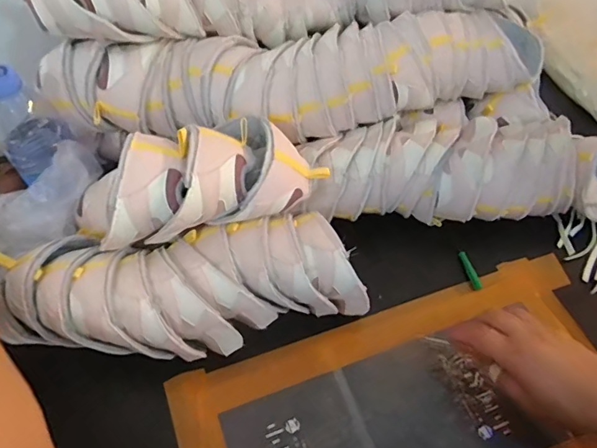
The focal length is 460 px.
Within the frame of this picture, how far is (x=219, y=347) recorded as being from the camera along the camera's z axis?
46.0 cm

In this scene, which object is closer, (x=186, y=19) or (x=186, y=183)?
(x=186, y=183)

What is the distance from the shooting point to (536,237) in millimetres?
582

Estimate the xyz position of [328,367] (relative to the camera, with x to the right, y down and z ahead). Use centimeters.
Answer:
(3.1, 14.8, 47.8)

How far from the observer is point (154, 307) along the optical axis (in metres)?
0.41

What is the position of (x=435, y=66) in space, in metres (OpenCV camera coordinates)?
(0.157, -0.181, 0.531)

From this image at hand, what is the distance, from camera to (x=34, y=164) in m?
0.50

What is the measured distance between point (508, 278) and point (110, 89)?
0.49 meters

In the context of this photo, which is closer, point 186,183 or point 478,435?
point 186,183

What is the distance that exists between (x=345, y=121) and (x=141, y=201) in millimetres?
244

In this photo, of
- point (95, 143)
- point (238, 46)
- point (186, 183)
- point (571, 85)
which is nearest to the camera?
point (186, 183)

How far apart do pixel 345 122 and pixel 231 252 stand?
0.20 meters

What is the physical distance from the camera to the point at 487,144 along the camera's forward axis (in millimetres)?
515

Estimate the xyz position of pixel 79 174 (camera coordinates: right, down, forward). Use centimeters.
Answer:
(-23.1, -5.2, 48.9)

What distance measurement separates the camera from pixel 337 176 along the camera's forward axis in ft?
1.65

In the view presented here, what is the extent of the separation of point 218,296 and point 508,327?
270 mm

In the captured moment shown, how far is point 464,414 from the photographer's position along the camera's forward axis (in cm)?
46.3

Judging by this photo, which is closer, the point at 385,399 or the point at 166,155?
the point at 166,155

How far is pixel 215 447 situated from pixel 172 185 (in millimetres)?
250

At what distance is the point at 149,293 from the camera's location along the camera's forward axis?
0.41 m

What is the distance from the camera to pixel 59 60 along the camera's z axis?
0.48 m

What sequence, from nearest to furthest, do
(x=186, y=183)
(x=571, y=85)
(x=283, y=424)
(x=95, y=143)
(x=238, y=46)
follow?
(x=186, y=183)
(x=283, y=424)
(x=238, y=46)
(x=95, y=143)
(x=571, y=85)

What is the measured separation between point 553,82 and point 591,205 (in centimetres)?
28.6
